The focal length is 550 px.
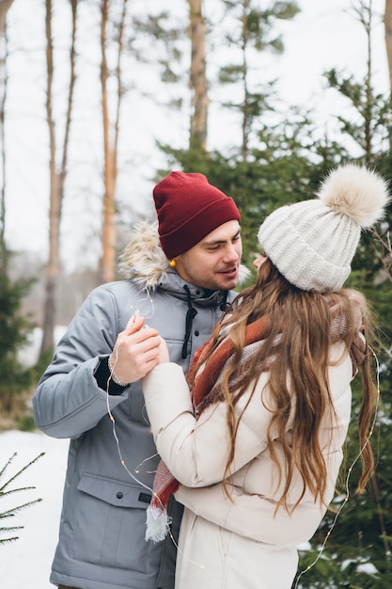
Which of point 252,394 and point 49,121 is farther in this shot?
point 49,121

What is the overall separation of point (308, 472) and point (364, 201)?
793mm

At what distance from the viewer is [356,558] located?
2.82 meters

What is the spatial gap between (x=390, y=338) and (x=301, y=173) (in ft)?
4.00

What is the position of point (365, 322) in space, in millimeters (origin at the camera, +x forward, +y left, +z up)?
(1697, -518, -85)

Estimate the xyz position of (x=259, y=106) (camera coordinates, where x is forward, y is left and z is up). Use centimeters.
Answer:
(529, -61, 179)

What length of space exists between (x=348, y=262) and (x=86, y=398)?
2.90 feet

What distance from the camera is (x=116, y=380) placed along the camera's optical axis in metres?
1.66

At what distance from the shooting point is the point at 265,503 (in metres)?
1.56

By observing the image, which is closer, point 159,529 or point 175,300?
point 159,529

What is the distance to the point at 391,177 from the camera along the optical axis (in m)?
3.27

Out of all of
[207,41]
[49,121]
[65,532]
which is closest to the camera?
[65,532]

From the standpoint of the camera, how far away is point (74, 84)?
13.9 metres

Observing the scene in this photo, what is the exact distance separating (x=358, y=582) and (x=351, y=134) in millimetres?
2499

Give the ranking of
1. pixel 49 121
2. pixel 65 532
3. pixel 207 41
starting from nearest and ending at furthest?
pixel 65 532, pixel 207 41, pixel 49 121

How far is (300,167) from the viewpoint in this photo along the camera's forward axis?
3.60m

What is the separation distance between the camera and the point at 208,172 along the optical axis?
4547 mm

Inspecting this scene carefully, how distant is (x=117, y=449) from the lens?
1.83m

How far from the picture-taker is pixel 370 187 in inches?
65.1

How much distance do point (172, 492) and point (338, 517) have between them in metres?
1.68

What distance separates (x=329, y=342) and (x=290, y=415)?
0.75ft

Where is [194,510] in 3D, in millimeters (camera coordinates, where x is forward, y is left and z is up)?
(1595, 5, -620)

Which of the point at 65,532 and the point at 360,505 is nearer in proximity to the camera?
the point at 65,532
